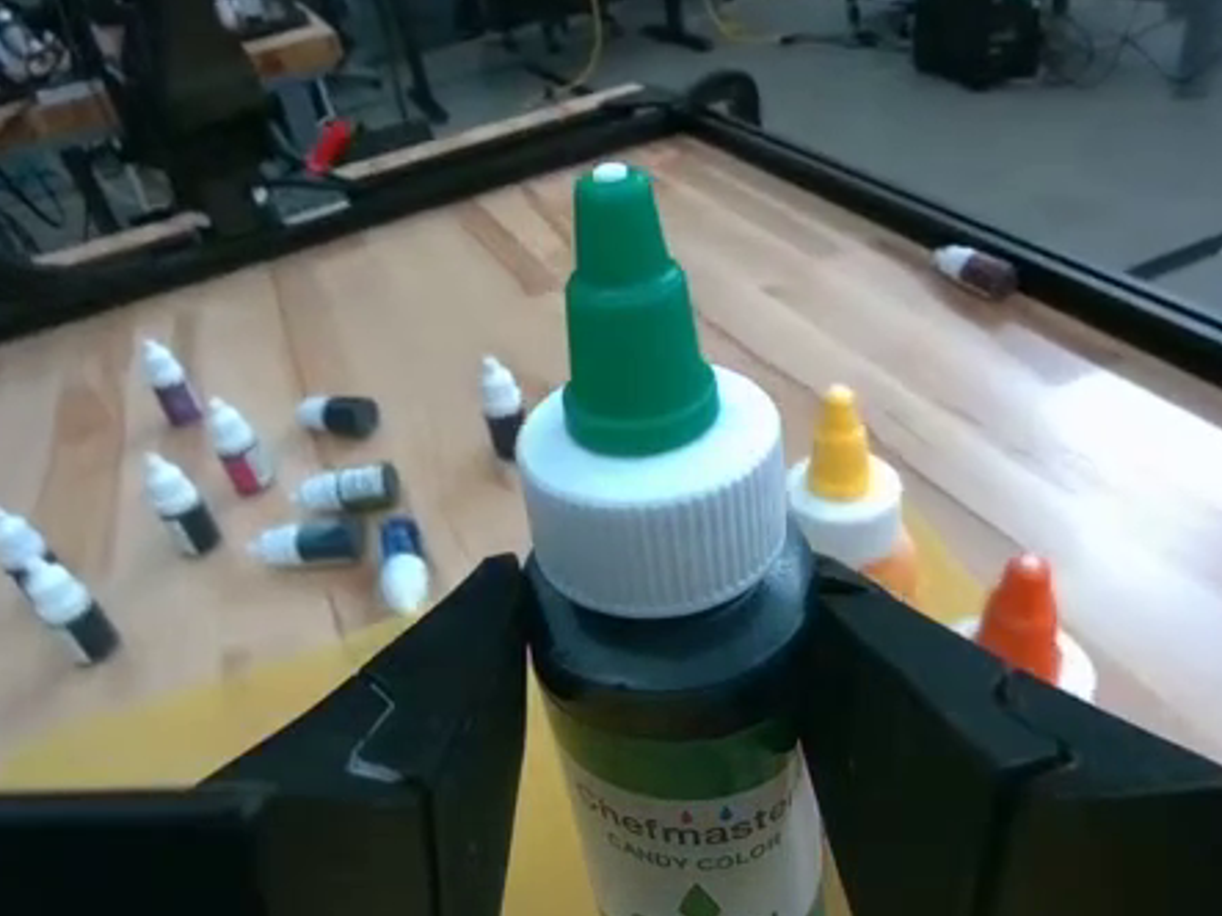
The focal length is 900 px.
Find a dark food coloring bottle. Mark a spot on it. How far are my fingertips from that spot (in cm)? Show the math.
Where the fingertips would meet: at (675, 604), depth ≈ 10.9 cm
Dark food coloring bottle: at (172, 495), depth ≈ 37.5 cm
Ahead = object depth - fingertip depth = 37.5 - 10.9 = 26.6 cm
Right of the fingertips ≈ -18.5 cm
Down from the fingertips ≈ 0.0 cm
Distance = √(ahead² + right² + down²) = √(26.6² + (-18.5)² + 0.0²) = 32.4 cm
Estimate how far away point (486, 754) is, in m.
0.072
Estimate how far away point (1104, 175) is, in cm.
249.9
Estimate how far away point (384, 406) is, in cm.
46.7
